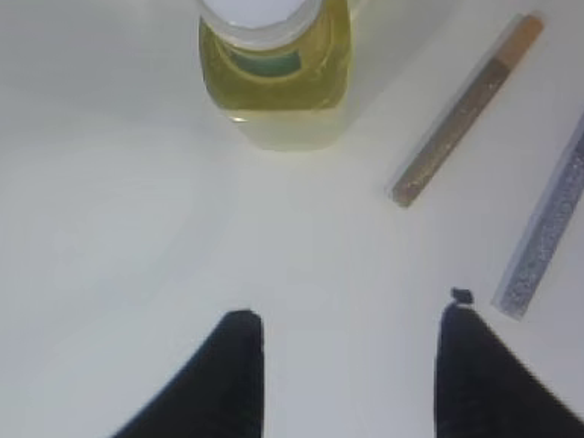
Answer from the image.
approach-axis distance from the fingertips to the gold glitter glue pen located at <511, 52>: 31.5 cm
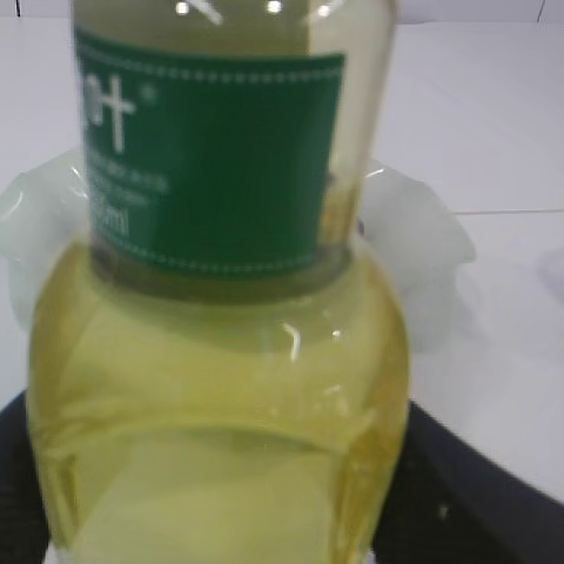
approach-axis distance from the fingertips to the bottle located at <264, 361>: 10.7 cm
